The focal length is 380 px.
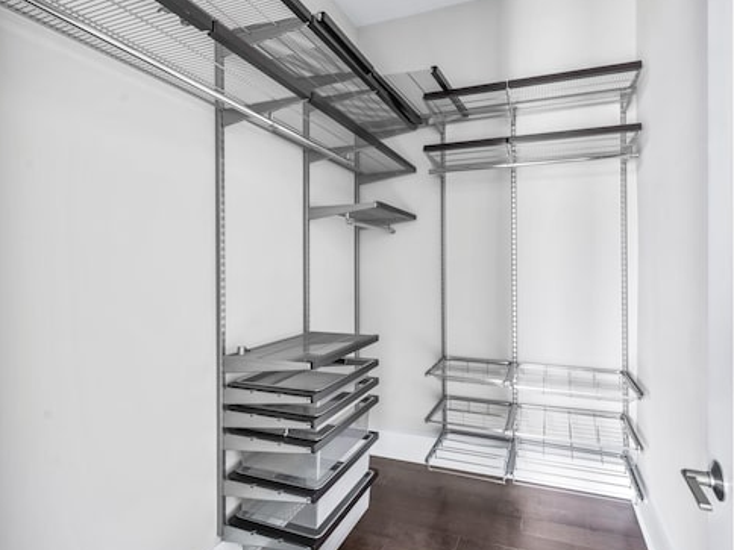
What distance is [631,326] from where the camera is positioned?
177 cm

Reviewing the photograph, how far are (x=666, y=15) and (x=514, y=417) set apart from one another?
188 centimetres

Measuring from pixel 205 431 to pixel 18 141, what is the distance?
0.99 metres

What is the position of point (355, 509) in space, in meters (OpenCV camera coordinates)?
(-0.04, 1.02, 1.67)

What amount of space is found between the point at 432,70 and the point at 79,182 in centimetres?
134

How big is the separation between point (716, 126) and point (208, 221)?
141 centimetres

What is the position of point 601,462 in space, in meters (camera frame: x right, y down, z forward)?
(1.19, 0.95, 1.80)

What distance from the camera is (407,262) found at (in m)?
2.27

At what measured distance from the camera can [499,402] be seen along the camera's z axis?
6.63 feet

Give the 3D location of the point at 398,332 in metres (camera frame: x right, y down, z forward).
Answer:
(0.21, 0.35, 2.31)

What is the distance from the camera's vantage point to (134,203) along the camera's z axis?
115 cm

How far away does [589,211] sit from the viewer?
1831 mm

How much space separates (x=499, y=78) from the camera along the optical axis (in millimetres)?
2011

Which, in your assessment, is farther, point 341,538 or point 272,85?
point 341,538

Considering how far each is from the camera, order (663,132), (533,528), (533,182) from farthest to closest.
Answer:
1. (533,182)
2. (533,528)
3. (663,132)

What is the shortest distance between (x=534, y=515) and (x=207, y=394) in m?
1.49

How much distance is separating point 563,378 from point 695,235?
3.69 feet

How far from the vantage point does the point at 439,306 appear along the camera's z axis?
220 centimetres

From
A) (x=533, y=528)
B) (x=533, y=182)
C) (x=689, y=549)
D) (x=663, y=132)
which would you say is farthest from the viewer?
(x=533, y=182)

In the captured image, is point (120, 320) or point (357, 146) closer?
point (120, 320)

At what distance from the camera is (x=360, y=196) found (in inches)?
91.9

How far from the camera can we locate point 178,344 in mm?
1290
